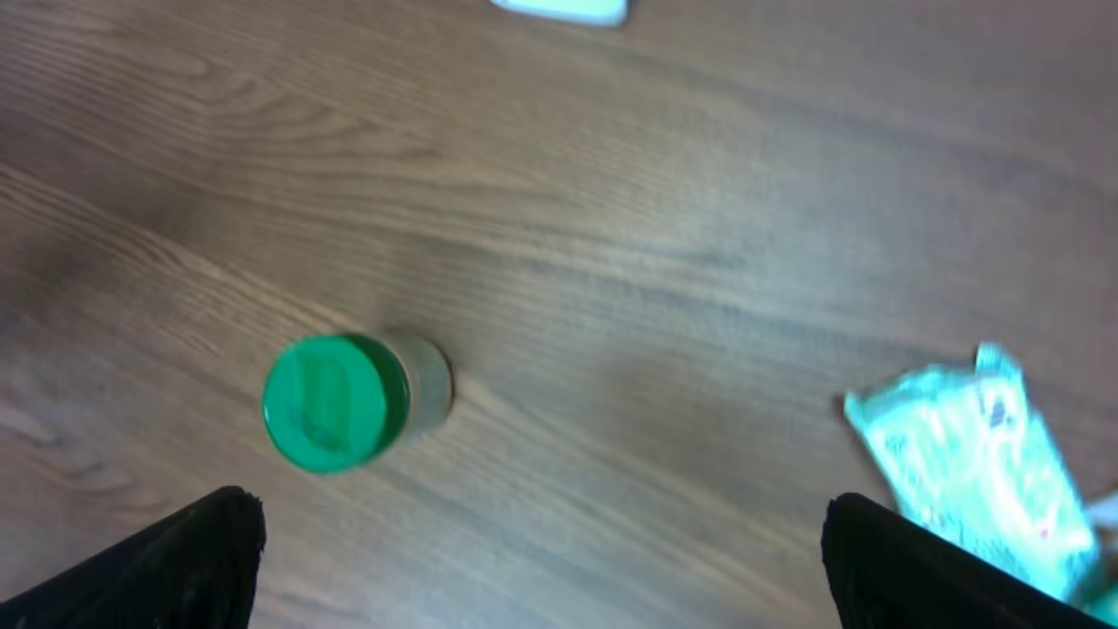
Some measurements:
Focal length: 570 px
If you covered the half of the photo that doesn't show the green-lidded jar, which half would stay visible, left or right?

Left.

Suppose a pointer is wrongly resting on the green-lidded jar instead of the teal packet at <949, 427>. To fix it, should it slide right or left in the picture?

Right.

